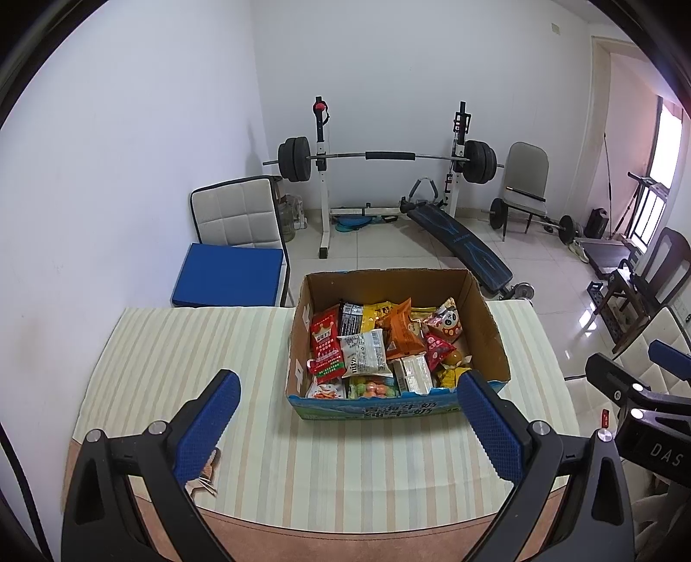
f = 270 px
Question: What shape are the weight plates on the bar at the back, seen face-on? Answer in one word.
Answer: Round

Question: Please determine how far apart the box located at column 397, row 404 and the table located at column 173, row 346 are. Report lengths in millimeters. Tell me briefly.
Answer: Approximately 520 mm.

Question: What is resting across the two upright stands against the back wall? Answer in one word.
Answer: Barbell

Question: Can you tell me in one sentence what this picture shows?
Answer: A cardboard box full of packaged snacks sits on a striped tablecloth between blue-padded grippers, with chairs and home gym equipment in the white-walled room behind it.

